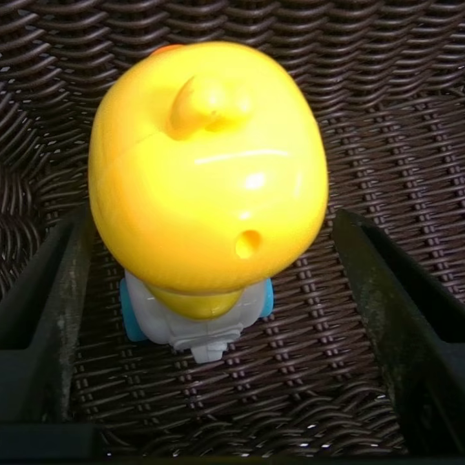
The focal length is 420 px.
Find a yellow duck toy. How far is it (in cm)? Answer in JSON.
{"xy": [208, 170], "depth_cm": 7.0}
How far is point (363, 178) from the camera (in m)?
0.20
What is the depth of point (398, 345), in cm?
8.9
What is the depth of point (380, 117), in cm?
20.7
